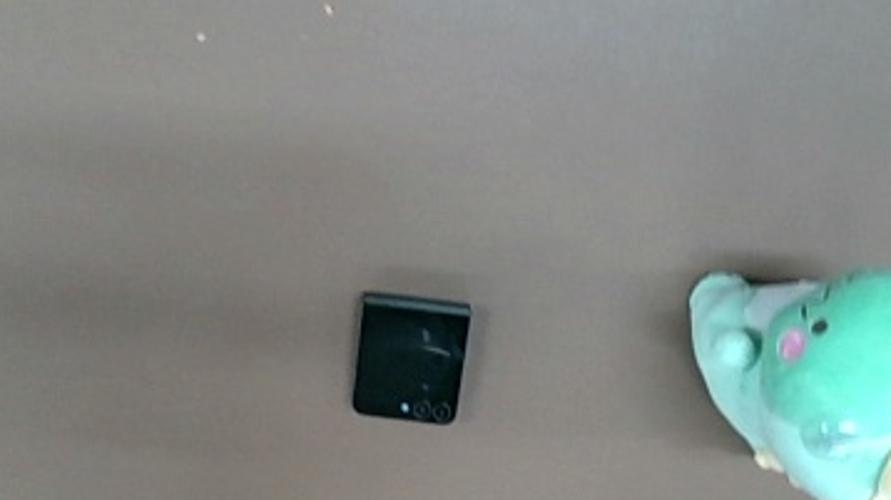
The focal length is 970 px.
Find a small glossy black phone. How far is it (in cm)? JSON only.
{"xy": [411, 359], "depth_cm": 63.6}
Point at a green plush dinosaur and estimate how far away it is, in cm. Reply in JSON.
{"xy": [839, 389], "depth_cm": 46.4}
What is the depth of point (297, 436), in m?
0.673
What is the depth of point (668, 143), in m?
0.599
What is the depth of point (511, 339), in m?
0.643
